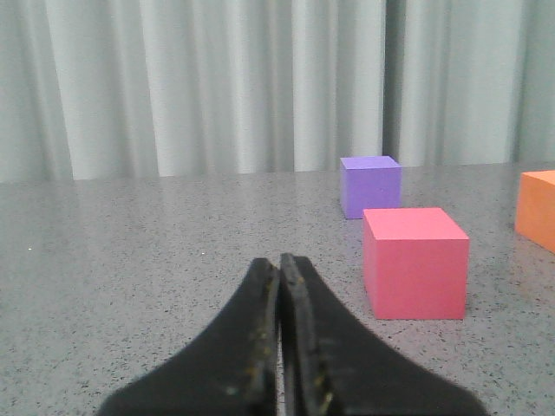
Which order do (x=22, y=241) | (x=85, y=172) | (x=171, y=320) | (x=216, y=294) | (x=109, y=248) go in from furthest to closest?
1. (x=85, y=172)
2. (x=22, y=241)
3. (x=109, y=248)
4. (x=216, y=294)
5. (x=171, y=320)

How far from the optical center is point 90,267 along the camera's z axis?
1.300 feet

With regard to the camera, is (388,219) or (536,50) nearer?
(388,219)

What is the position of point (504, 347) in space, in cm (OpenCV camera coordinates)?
(13.9, 9.7, 26.4)

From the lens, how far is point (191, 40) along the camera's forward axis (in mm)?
685

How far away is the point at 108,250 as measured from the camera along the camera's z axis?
17.00 inches

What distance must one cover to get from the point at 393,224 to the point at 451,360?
0.304 ft

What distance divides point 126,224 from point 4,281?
0.476ft

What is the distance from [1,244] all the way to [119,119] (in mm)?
319

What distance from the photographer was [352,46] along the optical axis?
2.219 ft

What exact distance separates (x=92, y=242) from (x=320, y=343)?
1.419 ft

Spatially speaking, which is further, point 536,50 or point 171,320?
point 536,50

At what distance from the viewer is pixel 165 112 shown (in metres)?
0.690

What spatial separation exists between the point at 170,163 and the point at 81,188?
0.141m

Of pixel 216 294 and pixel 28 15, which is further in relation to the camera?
pixel 28 15

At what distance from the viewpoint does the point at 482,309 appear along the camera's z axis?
302 mm

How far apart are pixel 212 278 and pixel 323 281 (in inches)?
10.83

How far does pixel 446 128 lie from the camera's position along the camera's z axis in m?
0.733

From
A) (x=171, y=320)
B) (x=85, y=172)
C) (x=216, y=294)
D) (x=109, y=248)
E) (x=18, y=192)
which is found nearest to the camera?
(x=171, y=320)

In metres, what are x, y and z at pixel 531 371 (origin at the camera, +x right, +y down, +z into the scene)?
(0.143, 0.103, 0.242)

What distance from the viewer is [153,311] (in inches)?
12.53

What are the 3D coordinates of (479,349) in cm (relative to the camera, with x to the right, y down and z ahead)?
(12.3, 9.8, 26.2)

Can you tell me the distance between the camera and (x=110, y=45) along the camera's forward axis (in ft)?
2.259
